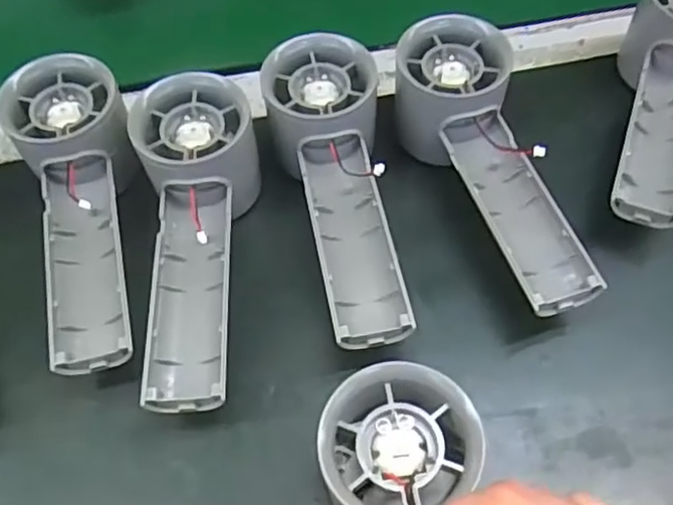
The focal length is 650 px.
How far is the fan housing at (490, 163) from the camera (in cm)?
32.0
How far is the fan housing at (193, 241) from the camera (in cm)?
30.5
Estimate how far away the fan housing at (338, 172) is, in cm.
31.6
